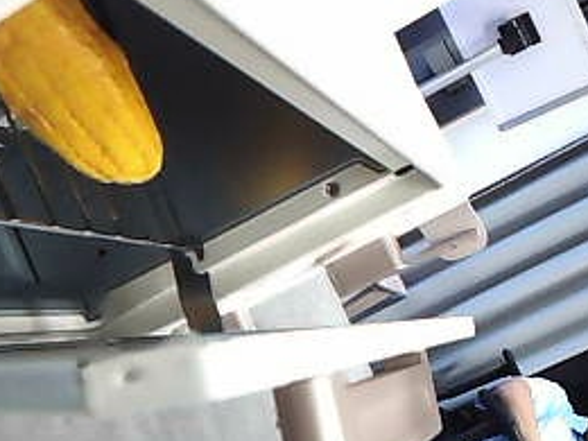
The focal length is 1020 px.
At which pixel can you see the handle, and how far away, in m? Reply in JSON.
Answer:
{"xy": [353, 428], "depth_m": 0.223}

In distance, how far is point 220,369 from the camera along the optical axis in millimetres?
149

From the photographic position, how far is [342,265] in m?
0.45

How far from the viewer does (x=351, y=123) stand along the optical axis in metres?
0.27

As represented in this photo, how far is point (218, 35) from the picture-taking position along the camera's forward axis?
175mm

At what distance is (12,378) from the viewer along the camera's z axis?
13.7cm

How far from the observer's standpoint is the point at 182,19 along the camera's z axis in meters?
0.17

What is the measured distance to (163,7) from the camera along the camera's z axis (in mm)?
159

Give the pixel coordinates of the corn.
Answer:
[71, 84]
